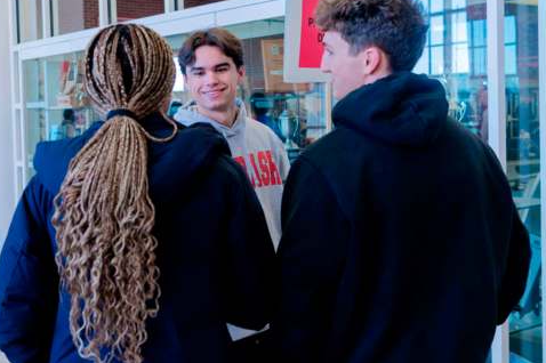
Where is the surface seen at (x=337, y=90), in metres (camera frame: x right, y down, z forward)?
(0.13, -0.18, 1.55)

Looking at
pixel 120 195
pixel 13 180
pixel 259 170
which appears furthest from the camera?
pixel 13 180

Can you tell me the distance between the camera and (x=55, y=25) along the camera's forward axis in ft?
18.8

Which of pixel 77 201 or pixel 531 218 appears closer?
pixel 77 201

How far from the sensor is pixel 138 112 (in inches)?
56.4

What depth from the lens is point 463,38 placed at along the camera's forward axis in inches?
112

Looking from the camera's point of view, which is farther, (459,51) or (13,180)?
(13,180)

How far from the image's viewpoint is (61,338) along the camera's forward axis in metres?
1.47

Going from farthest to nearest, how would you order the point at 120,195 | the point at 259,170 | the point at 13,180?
1. the point at 13,180
2. the point at 259,170
3. the point at 120,195

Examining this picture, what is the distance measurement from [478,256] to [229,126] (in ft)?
4.29

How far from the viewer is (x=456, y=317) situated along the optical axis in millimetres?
1470

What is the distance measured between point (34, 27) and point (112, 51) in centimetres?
494

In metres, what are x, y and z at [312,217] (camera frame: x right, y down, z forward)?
(0.07, 0.06, 1.41)

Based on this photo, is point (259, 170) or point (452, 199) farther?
point (259, 170)

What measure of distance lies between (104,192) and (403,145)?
531mm

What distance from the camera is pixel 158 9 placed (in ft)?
15.4

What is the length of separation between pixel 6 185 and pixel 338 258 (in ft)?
17.7

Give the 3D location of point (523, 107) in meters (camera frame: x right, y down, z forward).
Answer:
(0.86, -0.26, 2.76)

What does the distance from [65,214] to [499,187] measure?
2.76 ft

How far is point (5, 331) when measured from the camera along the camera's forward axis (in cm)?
152

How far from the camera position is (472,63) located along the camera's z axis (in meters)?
2.83

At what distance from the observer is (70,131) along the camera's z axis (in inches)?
221

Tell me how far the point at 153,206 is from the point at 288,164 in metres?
1.45
